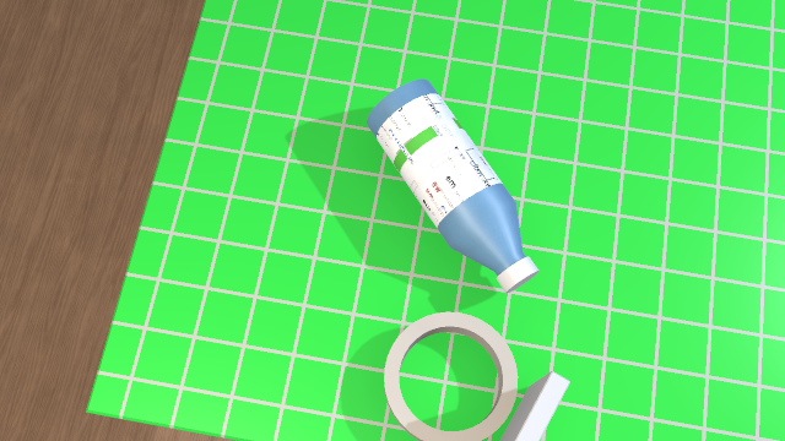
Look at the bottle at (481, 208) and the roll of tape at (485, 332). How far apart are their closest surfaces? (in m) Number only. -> 0.03
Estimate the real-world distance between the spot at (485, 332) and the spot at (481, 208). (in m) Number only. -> 0.09
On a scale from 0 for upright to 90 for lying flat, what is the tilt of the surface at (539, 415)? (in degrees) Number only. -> 89
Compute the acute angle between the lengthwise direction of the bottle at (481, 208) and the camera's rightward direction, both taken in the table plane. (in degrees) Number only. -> 58
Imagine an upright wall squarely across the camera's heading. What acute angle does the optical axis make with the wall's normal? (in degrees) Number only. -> 72
